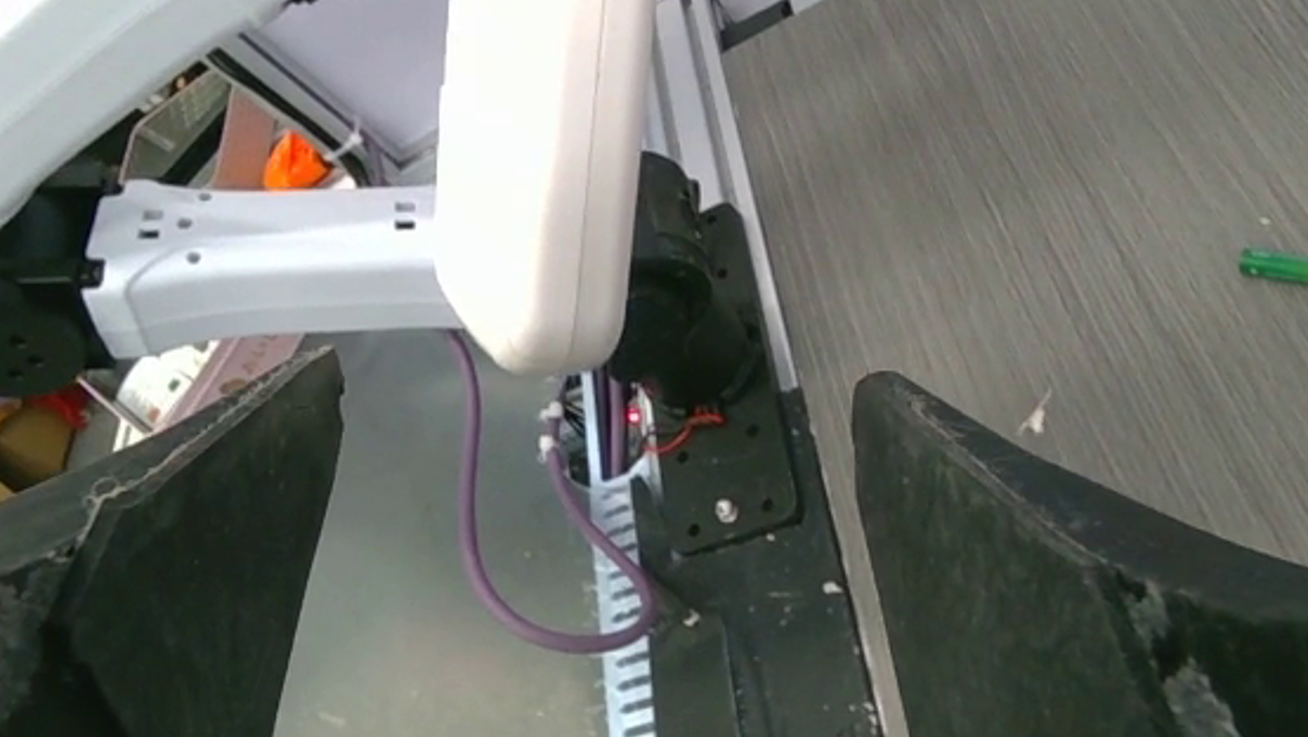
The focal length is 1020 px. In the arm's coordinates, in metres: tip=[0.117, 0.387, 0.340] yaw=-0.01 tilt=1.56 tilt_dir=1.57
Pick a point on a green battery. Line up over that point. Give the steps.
Green battery: at (1264, 263)
Going straight down, the gripper lands at: (591, 381)
Error right in the image ≈ 0.124 m
Error up in the image ≈ 0.180 m
Image right, in the arm's axes = (cos(yaw), sin(yaw)) = (cos(-0.01), sin(-0.01)) = (1.000, -0.010)
Image up, in the arm's axes = (-sin(yaw), cos(yaw)) = (0.010, 1.000)
Move = error right · image right + error up · image up = 0.124 · (1.000, -0.010) + 0.180 · (0.010, 1.000) = (0.126, 0.179) m
Target = tip + move = (0.117, 0.387) + (0.126, 0.179) = (0.243, 0.566) m
Distance to move = √(0.126² + 0.179²) = 0.219 m
Lined up to begin with (within 0.02 m)? 0.219 ≥ 0.02, so no
